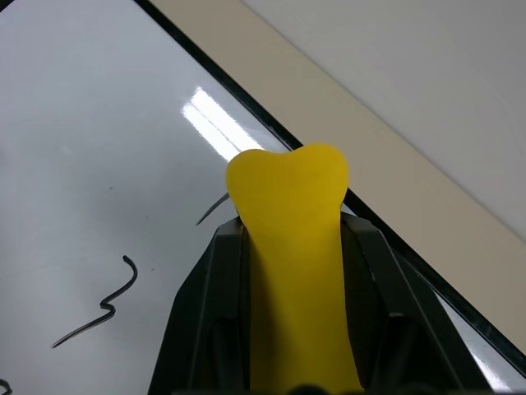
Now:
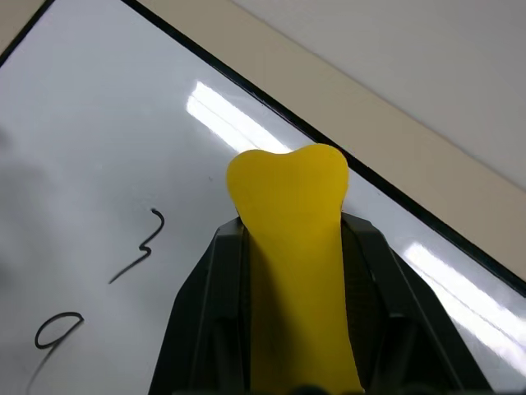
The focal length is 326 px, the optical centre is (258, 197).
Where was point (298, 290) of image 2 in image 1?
moved
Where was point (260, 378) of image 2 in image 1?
on the gripper
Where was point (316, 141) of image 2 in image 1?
hidden
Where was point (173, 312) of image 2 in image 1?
on the gripper
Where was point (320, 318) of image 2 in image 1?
moved
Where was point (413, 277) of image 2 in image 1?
on the gripper
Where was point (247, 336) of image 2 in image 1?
on the gripper
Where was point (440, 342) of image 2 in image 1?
on the gripper
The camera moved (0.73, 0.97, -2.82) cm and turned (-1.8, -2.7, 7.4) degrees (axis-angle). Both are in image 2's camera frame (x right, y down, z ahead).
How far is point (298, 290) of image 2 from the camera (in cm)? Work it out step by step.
In image 1: it moved, so can't triangulate
Estimated depth ≈ 8.3 cm
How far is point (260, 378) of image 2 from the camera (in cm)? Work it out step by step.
In image 1: it moves with the camera, so can't triangulate
Estimated depth ≈ 8.1 cm
